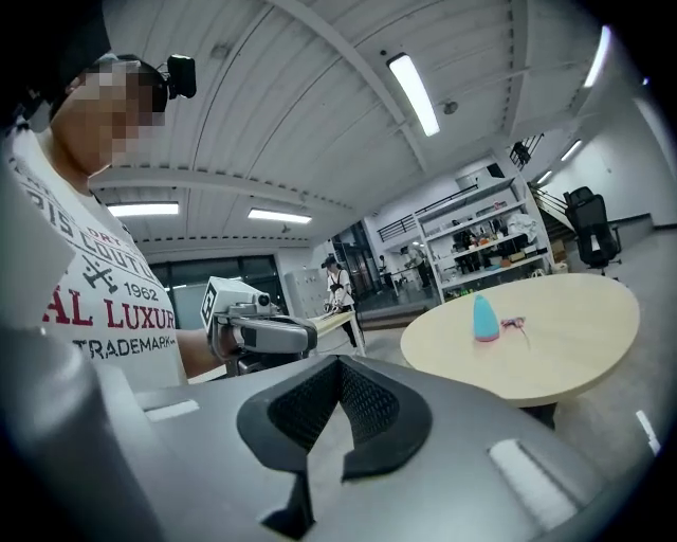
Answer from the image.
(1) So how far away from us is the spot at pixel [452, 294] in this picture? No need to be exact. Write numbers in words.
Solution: eight feet
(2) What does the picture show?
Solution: A fisheye view from above a gripper shows a person in a printed white shirt holding a device, a round table with a blue cone-like object on it, and shelves in a large indoor workspace.
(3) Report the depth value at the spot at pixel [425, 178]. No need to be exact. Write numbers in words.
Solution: nine feet
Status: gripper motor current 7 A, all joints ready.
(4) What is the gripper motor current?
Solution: The gripper motor current is 7 A.
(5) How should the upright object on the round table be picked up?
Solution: Grip it gently around its middle and lift it straight up so it doesn't tip over.
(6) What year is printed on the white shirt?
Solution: 1962
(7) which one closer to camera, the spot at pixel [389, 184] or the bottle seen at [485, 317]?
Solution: the bottle seen at [485, 317]
